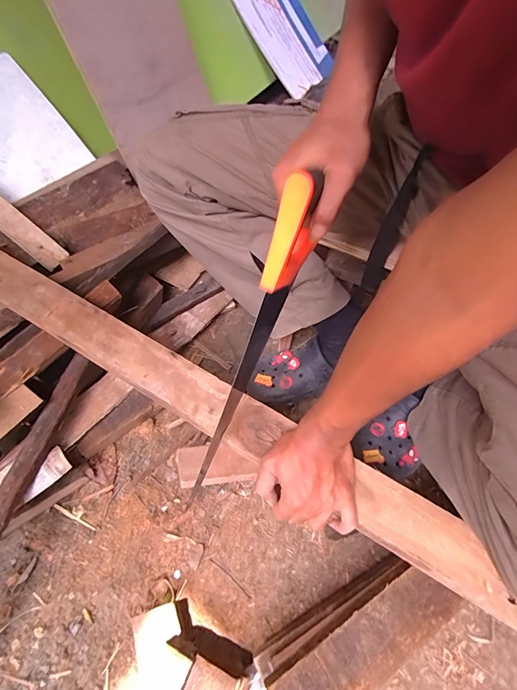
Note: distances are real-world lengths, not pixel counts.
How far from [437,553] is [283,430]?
0.205 meters

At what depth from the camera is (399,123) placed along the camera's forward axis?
17.58 inches

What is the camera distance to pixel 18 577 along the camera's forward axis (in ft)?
1.733

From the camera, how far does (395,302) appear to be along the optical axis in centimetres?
24.8

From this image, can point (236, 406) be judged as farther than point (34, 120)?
No

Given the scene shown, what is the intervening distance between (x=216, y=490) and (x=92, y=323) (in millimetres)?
335

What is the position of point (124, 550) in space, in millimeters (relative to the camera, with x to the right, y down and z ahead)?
(-209, 318, 559)

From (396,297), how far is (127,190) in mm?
728

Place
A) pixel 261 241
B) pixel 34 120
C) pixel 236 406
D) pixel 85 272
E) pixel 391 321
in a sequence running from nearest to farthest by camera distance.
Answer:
1. pixel 391 321
2. pixel 236 406
3. pixel 261 241
4. pixel 85 272
5. pixel 34 120

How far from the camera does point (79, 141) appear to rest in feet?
2.571

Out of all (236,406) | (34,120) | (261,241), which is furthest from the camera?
(34,120)

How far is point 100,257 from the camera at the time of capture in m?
0.655

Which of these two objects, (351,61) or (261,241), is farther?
(261,241)

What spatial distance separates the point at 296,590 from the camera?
0.534 m

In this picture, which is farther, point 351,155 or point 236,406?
point 236,406

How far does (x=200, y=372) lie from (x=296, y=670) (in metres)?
0.335

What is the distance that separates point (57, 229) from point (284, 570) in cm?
71.0

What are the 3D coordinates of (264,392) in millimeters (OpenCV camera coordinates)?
(9, 82, 630)

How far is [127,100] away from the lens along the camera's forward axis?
0.788 m

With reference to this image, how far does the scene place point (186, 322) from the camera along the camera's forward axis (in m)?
0.740

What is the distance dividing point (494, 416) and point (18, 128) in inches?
35.57

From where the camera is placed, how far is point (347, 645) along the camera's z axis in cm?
38.6

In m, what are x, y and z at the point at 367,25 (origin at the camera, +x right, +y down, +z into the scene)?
(0.090, -0.268, 0.321)
